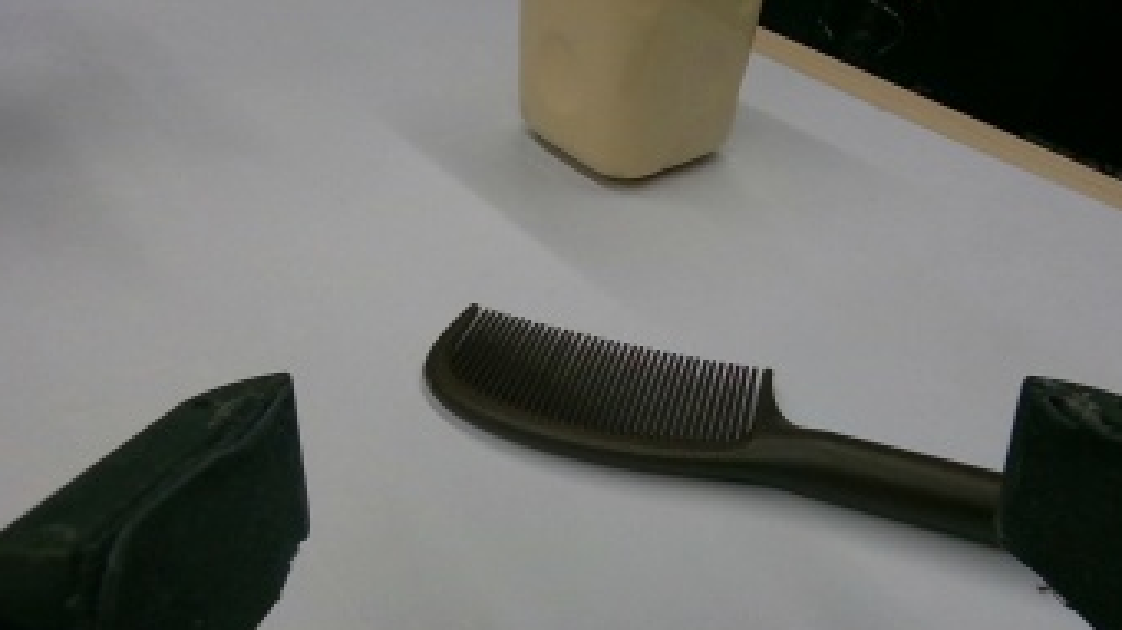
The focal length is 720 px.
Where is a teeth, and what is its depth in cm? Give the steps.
Location: (598, 384)
Edges: (457, 352), (750, 418)
Size in pixels = √((750 − 457)² + (418 − 352)²) = 300 px
True size ≈ 9.2 cm
Depth = focal length × true size ÷ size in pixels = 720 × 9.2 ÷ 300 = 22.1 cm
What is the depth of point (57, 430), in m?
0.197
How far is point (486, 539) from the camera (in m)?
0.183
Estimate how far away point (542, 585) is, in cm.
17.5
